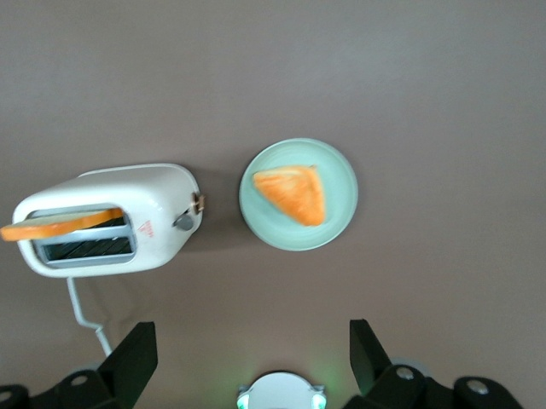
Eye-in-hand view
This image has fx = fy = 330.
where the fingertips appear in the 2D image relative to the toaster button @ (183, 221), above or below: Below.
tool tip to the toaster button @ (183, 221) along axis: 30.1 cm.
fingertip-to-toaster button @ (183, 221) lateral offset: 12.1 cm left.
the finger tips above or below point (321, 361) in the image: Above.
